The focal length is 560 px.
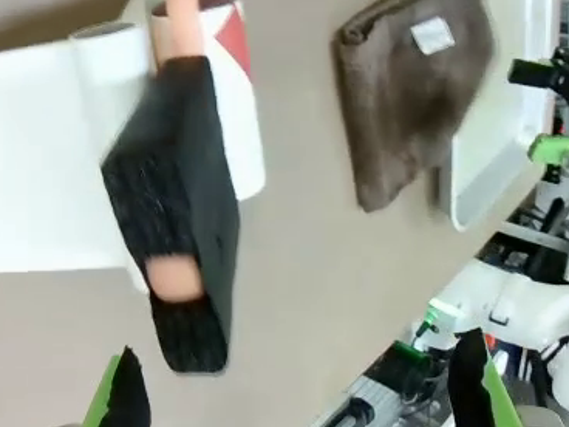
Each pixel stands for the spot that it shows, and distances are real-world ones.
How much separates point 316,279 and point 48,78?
318mm

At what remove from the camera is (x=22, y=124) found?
0.673 ft

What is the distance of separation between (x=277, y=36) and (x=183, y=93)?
205 mm

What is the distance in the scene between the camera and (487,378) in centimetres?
10.9

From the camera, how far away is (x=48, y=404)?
30.3cm

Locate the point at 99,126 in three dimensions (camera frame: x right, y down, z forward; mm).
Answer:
(-66, -31, 191)

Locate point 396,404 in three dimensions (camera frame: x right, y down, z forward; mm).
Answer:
(223, 376, 1051)

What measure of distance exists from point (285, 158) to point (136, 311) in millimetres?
148

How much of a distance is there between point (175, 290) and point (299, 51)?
0.259m

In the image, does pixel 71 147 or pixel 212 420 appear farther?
pixel 212 420

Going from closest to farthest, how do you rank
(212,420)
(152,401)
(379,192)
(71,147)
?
(71,147), (152,401), (212,420), (379,192)

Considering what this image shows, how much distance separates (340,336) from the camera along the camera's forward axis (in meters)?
0.534

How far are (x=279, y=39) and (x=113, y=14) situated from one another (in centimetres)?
12.5

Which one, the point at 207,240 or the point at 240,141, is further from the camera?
the point at 240,141

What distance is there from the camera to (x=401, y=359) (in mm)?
871

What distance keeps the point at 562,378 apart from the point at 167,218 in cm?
79.0

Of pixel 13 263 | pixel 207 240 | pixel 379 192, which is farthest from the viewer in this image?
pixel 379 192

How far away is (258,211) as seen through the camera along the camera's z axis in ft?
1.282

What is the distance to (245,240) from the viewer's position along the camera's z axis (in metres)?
0.389

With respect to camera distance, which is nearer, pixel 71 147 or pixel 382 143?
pixel 71 147

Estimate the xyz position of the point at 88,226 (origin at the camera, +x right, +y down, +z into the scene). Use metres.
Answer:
(-0.083, 0.006, 0.228)

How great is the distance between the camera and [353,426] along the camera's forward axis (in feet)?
2.948

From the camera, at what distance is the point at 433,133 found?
489 mm
